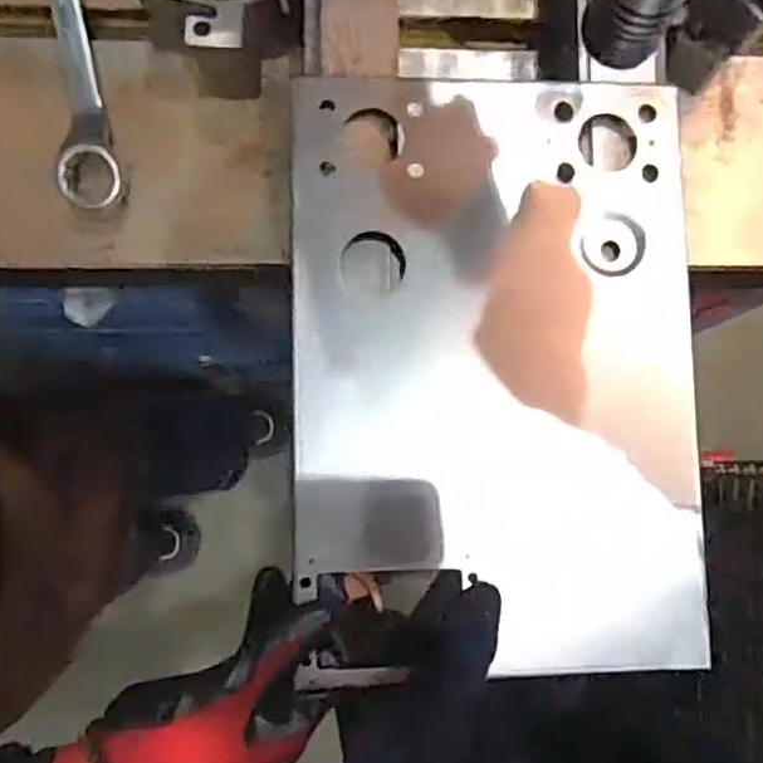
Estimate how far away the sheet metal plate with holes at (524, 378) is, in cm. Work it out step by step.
Edges: (498, 82), (501, 678)
Physical span ≈ 30.0 cm
Apparent span = √((501 - 498)² + (678 - 82)²) = 596 px
Focal length ≈ 790 px
Distance = focal length × physical span / apparent span = 790 × 30.0 / 596 = 39.8 cm
